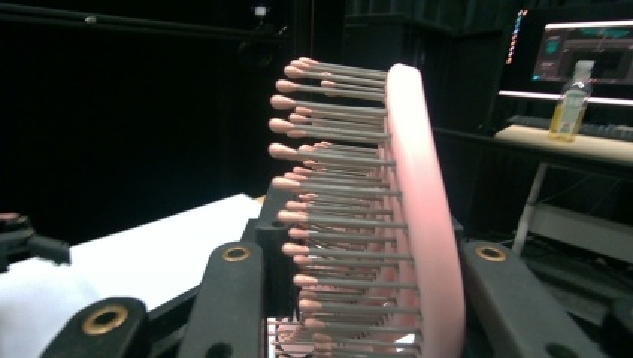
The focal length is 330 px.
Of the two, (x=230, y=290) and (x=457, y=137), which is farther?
(x=457, y=137)

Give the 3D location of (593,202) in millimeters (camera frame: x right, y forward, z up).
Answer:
(1172, 1360, -98)

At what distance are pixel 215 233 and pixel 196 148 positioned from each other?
90.4cm

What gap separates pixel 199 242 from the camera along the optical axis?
52.8 cm

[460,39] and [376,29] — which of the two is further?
[460,39]

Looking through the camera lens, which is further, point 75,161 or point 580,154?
point 75,161

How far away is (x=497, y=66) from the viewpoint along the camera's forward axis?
139.0 cm

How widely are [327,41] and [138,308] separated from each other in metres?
1.395

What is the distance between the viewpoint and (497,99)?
1422 mm

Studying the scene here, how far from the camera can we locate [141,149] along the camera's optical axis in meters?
1.210

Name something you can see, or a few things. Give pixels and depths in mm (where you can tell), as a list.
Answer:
- lit monitor (590, 51): 1197 mm
- bottle (571, 105): 1001 mm
- hairbrush (403, 208)

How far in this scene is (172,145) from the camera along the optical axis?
4.237ft

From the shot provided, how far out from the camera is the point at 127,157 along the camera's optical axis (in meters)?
1.182

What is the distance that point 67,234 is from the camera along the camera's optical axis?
111.1 centimetres

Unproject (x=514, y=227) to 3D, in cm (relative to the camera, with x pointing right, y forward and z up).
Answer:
(103.7, 168.6, -25.4)

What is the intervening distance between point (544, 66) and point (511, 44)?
0.158 m

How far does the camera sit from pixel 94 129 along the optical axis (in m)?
1.077

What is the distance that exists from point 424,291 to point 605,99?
1.591m
